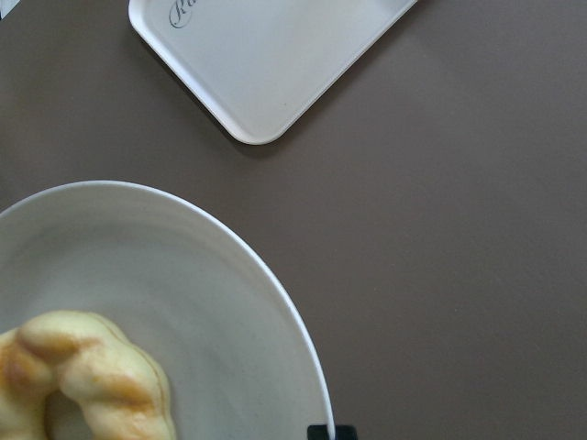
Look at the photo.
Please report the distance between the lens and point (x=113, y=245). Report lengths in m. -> Approximately 0.197 m
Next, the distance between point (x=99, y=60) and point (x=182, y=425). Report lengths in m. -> Approximately 0.394 m
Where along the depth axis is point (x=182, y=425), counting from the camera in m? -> Approximately 0.193 m
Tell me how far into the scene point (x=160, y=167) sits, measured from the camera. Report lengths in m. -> Approximately 0.418 m
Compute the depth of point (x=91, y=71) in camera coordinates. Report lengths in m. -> Approximately 0.447 m
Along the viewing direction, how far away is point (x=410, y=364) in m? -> Approximately 0.347 m
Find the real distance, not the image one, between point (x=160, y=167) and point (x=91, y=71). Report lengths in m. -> Approximately 0.137 m
